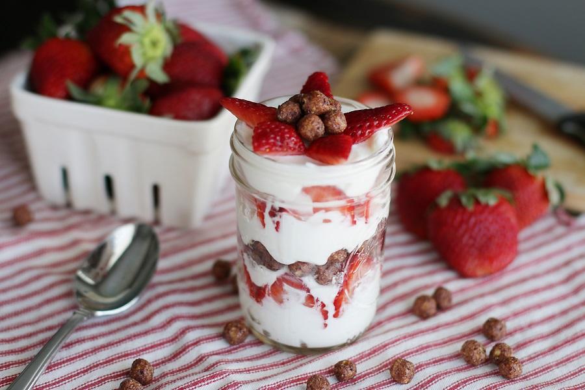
- Is the glass mason jar nearer the camera than the whole strawberry at (474, 231), or is it the reverse?
- The glass mason jar.
- how far away is the glass mason jar at (309, 241) from the white berry basket at (133, 149)
[mm] A rough figure will do. Spell it out.
- One hundred forty-eight millimetres.
- i need the depth for the white berry basket
[mm] A rough figure will do. Spell it out.
- Five hundred twenty-eight millimetres.
